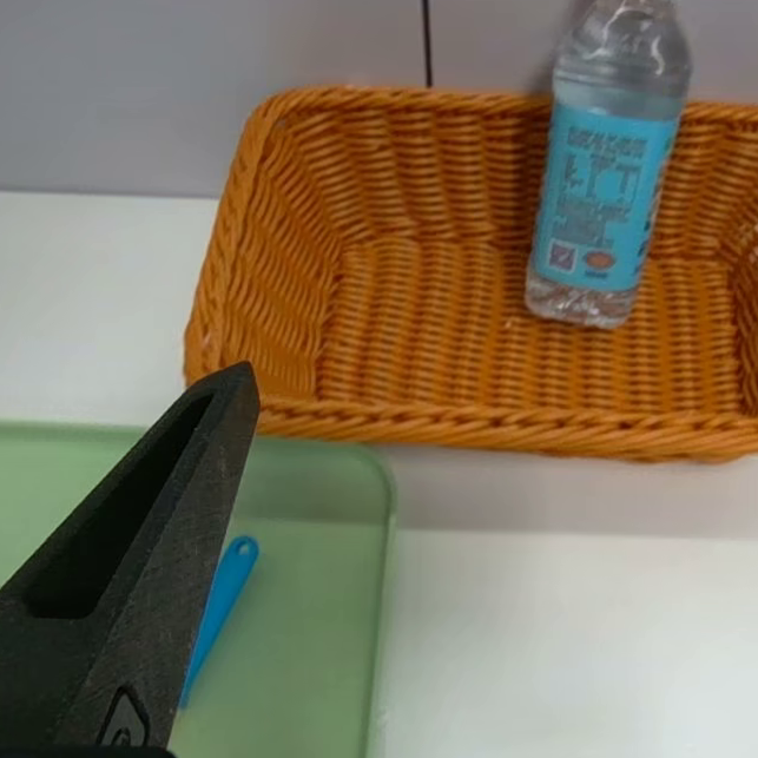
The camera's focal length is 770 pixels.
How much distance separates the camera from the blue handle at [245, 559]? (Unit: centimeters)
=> About 34.2 centimeters from the camera.
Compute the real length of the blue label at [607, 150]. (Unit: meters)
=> Looks like 0.079 meters.
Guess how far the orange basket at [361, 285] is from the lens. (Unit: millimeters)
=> About 426 millimeters.
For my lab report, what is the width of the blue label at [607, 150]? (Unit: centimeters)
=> It measures about 5.1 centimeters.
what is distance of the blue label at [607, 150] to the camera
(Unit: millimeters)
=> I'd say 329 millimeters.
